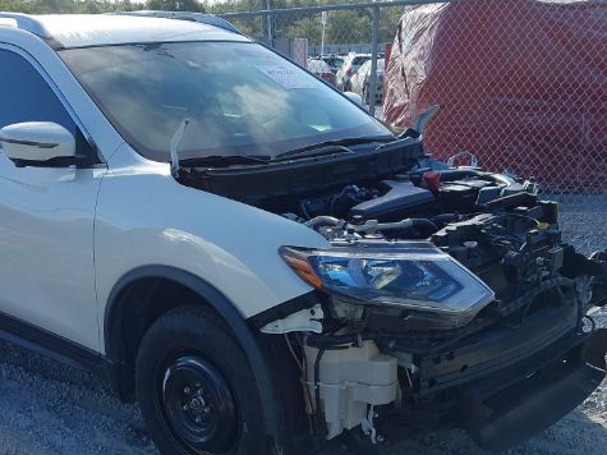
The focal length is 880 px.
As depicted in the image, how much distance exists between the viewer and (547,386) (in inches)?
154

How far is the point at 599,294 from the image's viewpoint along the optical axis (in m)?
4.38

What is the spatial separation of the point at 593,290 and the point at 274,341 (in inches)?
72.0

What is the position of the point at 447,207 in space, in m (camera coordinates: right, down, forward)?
(0.68, -0.09, 4.22)

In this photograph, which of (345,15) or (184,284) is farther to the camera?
(345,15)

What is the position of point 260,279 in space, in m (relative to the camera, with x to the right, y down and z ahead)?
(-0.16, 0.20, 3.31)

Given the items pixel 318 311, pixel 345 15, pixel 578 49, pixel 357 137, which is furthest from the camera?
pixel 345 15

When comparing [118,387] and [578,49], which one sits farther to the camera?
[578,49]

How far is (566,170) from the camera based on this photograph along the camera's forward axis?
34.2ft

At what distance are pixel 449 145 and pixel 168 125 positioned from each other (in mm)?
6975

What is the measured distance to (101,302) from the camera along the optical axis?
13.0 ft

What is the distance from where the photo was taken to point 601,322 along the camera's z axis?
616cm

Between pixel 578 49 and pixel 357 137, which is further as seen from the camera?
pixel 578 49

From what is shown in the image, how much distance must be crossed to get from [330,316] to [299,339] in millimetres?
193

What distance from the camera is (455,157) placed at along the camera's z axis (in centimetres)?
542

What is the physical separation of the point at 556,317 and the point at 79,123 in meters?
2.35

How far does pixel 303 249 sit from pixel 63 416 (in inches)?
83.1

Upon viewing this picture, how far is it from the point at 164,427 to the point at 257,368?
0.78m

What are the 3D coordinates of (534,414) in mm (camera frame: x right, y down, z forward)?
(971, 789, 3725)

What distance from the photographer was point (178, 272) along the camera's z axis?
3582 mm

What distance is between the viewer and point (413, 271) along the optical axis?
125 inches

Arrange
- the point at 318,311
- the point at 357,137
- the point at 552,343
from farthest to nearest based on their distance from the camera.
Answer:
the point at 357,137 > the point at 552,343 > the point at 318,311

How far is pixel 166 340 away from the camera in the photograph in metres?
3.69
